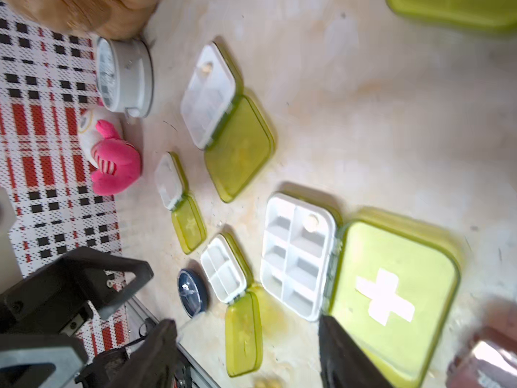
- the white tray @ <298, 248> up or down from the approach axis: down
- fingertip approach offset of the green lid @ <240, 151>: 19 cm
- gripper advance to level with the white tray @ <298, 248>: 10 cm
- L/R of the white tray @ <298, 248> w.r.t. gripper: right
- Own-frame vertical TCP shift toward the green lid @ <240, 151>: up
